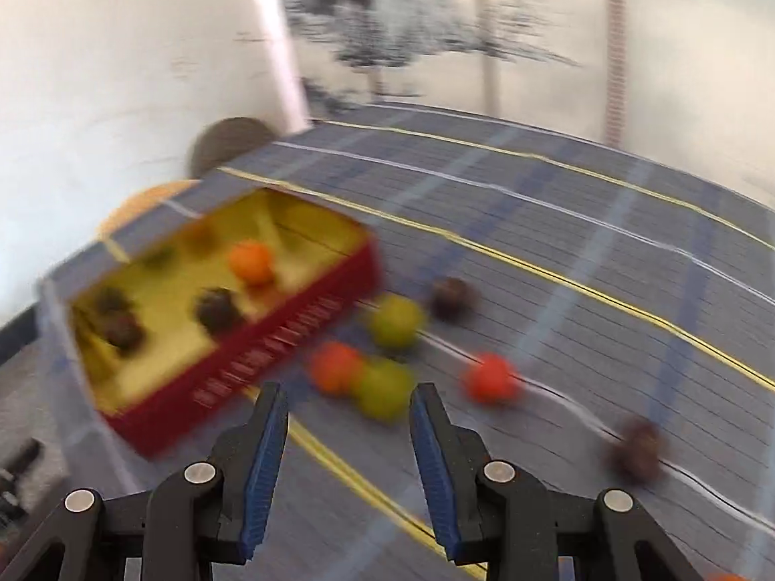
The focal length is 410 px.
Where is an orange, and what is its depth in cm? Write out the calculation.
Location: (247, 259)
Edges: (247, 239), (253, 286)
Size in pixels = √((253 − 247)² + (286 − 239)²) = 47 px
True size ≈ 4.2 cm
Depth = focal length × true size ÷ size in pixels = 410 × 4.2 ÷ 47 = 36.6 cm
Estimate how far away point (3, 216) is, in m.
1.197
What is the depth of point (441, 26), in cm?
106.1
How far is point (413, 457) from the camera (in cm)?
21.5
